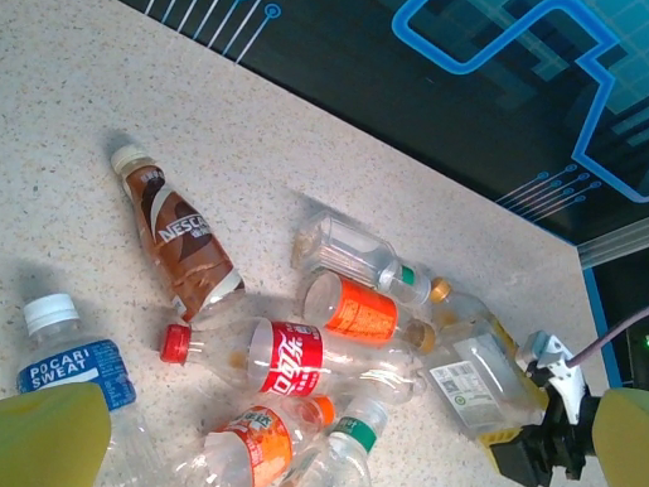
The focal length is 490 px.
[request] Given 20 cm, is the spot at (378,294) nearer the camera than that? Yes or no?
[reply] no
